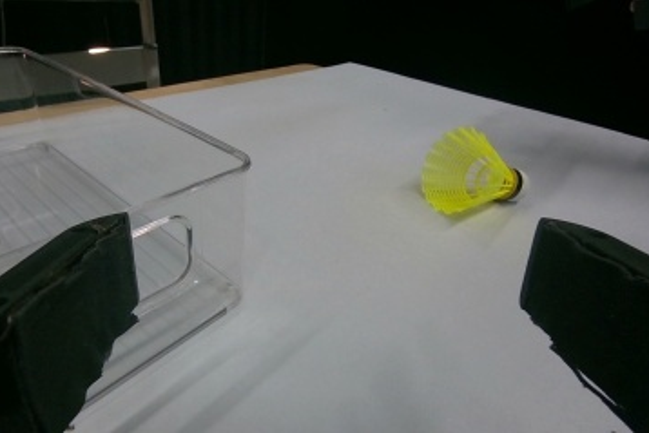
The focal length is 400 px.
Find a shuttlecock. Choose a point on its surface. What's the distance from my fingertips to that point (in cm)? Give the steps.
Where the fingertips would meet: pixel (325, 241), depth ≈ 11.4 cm
Shuttlecock: pixel (466, 169), depth ≈ 29.3 cm
Ahead = object depth − fingertip depth = 29.3 − 11.4 = 17.9 cm
Right of the fingertips ≈ 12.1 cm
Down from the fingertips ≈ -4.2 cm
Distance = √(ahead² + right² + down²) = √(17.9² + 12.1² + (-4.2)²) = 22.0 cm
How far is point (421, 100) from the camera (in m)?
0.544
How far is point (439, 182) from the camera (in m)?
0.295
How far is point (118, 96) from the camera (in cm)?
22.3
